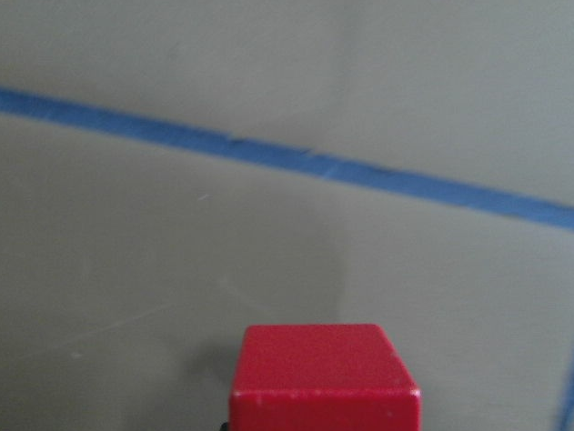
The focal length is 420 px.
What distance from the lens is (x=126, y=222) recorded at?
169mm

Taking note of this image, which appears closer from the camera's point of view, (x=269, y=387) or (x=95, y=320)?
(x=269, y=387)

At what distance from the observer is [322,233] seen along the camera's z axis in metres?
0.169

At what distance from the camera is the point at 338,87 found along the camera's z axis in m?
0.164

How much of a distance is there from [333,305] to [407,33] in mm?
110

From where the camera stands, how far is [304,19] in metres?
0.161

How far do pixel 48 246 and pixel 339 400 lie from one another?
12.8cm

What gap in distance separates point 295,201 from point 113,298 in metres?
0.084

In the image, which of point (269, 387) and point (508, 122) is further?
point (508, 122)

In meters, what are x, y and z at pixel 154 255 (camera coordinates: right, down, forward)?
(-0.053, 0.016, 0.170)

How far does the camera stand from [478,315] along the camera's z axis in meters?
0.171

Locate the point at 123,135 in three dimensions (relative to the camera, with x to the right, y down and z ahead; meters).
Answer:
(-0.065, -0.032, 0.167)

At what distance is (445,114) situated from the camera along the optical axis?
16.5 cm

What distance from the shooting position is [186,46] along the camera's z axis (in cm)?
16.3

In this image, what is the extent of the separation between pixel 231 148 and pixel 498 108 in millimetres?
106

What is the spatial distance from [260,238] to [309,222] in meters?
0.021

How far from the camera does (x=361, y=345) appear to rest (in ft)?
0.478

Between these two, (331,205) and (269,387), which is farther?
(331,205)

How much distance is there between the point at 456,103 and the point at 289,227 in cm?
8.1

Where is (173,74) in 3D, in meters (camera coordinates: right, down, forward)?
(-0.044, -0.055, 0.164)

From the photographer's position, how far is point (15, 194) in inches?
6.63
